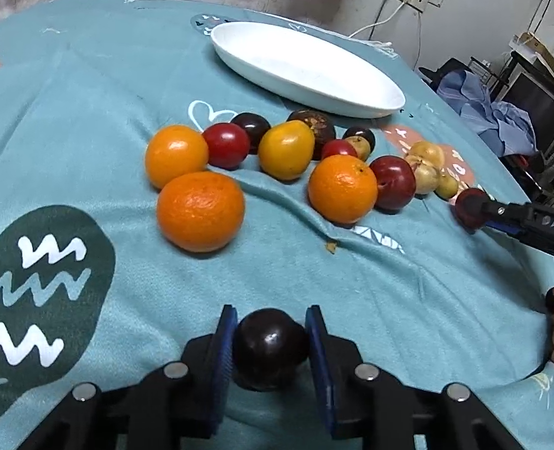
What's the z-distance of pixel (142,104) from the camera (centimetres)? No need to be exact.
22 cm
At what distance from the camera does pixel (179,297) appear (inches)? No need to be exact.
5 in
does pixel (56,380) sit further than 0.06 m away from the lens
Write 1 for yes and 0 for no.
1
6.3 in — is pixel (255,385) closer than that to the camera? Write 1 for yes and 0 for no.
1
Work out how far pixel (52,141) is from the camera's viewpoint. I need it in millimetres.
162 mm
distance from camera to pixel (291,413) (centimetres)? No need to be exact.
11 cm
